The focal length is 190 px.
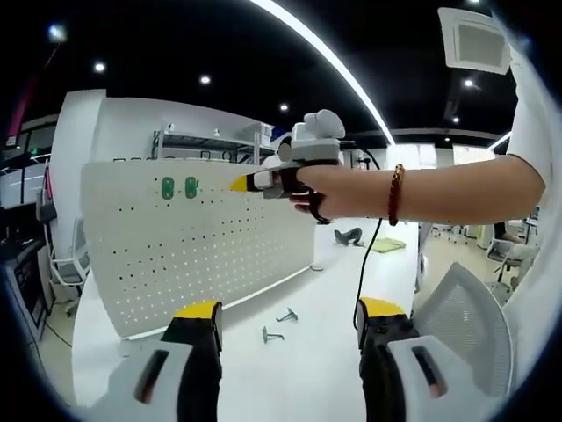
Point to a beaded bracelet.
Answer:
(394, 194)

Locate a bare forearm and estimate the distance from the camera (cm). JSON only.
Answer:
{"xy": [439, 189], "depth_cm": 14.4}

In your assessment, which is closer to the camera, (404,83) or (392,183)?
(392,183)

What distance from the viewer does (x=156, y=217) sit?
30.1 centimetres

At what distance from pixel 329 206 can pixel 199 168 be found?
29.3 centimetres

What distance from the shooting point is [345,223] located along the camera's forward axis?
5.595 feet

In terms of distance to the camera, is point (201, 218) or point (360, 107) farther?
point (360, 107)

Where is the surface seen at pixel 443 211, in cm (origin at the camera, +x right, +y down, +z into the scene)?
(16.7, -0.4, 14.5)

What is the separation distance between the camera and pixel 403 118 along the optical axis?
3.579 metres

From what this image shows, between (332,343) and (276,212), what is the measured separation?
390 mm

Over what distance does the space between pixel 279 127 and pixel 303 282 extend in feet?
14.019

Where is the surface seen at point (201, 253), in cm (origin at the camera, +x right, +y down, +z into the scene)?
(-19.1, 8.7, 38.4)

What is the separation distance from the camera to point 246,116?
10.855ft

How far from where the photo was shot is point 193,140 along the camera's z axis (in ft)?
7.107

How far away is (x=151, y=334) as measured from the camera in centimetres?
27.2

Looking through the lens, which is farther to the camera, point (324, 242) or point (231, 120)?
point (231, 120)

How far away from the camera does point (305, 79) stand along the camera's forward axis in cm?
262.2

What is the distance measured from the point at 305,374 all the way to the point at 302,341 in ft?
0.295

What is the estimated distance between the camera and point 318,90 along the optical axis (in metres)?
3.007
